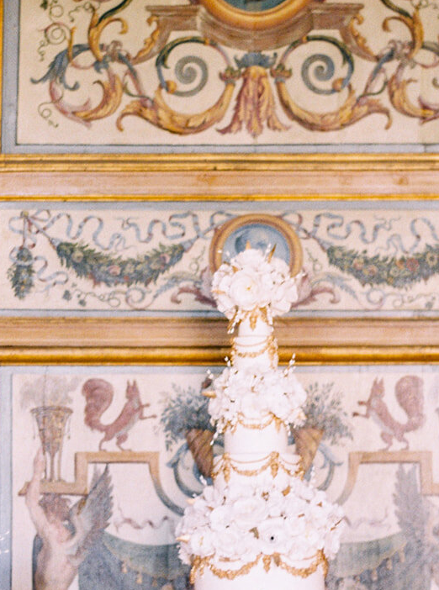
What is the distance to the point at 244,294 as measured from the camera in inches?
203

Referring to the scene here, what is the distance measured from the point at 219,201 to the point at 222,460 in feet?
4.18

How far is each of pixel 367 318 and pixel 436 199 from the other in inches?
20.8

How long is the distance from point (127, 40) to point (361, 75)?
92 centimetres

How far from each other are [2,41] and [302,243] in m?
1.42

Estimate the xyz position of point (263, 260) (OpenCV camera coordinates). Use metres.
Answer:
(0.15, -0.12, 5.23)

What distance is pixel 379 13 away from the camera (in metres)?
6.12

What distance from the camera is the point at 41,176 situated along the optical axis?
6.02 metres

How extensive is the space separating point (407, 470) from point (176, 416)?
88cm

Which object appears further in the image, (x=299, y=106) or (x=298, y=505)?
(x=299, y=106)

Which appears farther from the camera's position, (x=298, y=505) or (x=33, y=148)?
(x=33, y=148)

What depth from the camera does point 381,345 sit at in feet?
19.2

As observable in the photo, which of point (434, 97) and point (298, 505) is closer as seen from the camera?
point (298, 505)

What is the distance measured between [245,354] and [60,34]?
1722mm

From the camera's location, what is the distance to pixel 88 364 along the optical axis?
5.88 metres

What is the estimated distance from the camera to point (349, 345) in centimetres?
584

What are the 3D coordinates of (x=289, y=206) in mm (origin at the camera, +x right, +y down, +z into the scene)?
(268, -337, 5978)

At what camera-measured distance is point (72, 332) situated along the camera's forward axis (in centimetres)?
589

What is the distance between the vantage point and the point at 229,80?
20.0 feet

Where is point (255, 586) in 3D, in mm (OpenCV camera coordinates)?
(112, 911, 4861)

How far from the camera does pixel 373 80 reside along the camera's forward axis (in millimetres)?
6063
